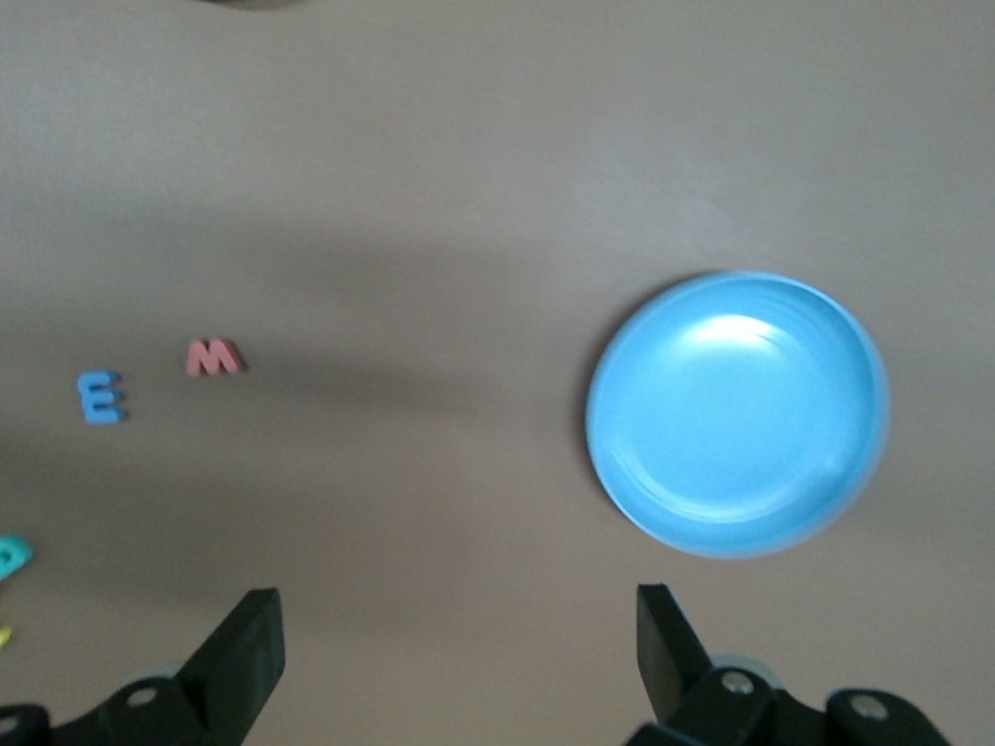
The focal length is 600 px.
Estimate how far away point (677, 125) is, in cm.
38.2
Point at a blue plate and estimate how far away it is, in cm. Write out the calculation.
Position in the image: (737, 403)
Endpoints: (631, 519), (844, 307)
Apparent span = √((844 - 631)² + (519 - 307)²) = 301 px
Actual span ≈ 19.6 cm
Distance = focal length × actual span / apparent span = 600 × 19.6 / 301 = 39.1 cm
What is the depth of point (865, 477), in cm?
43.2
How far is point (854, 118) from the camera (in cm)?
37.9
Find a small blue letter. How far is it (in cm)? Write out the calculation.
Position in the image: (95, 384)
Endpoints: (96, 369), (105, 423)
Apparent span = √((105 - 96)² + (423 - 369)²) = 55 px
Actual span ≈ 3.9 cm
Distance = focal length × actual span / apparent span = 600 × 3.9 / 55 = 42.5 cm
